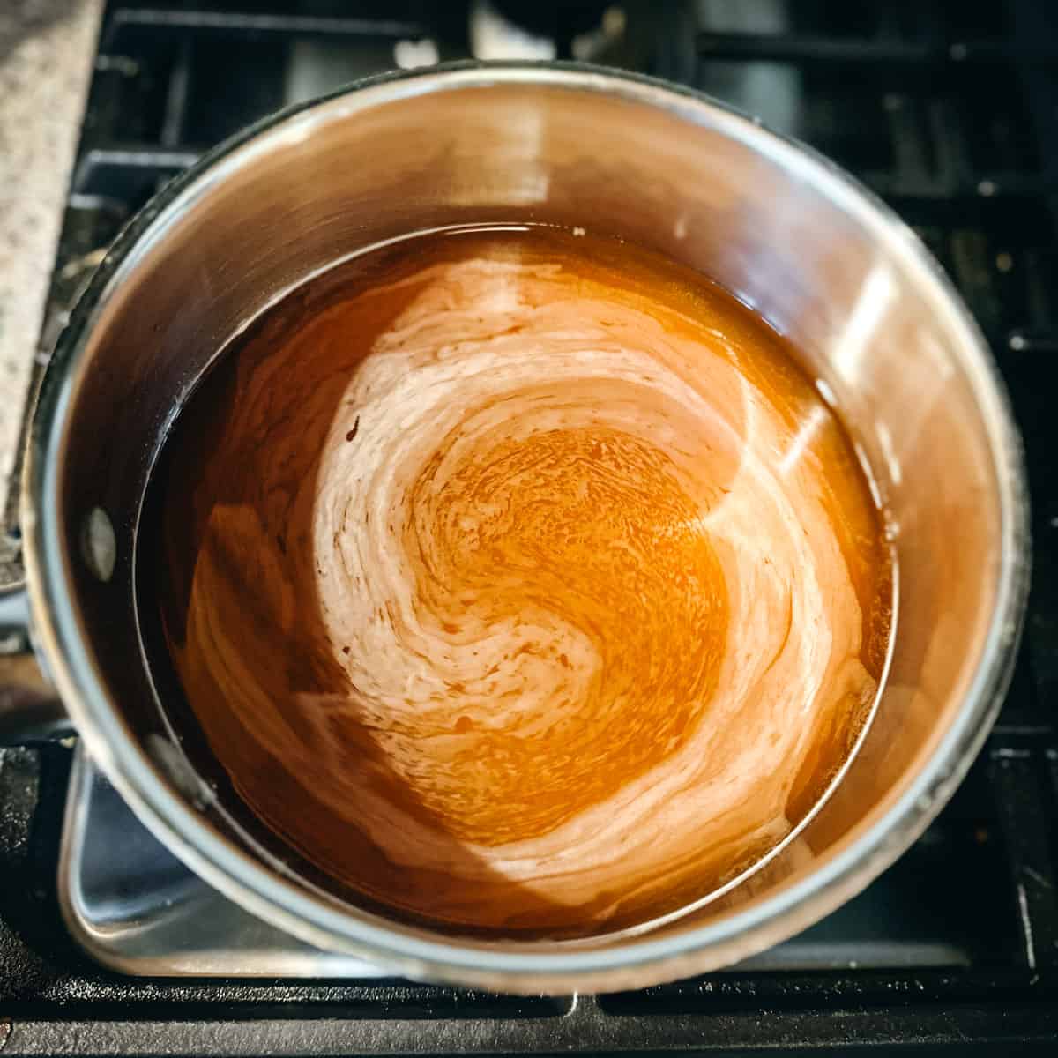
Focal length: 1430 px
Would the pot rim go between two walls 460 mm apart?
=> yes
Say the depth of the pot rim. Reply in plain English.
=> Relative to the camera, the pot rim sits at a depth of 259 mm.
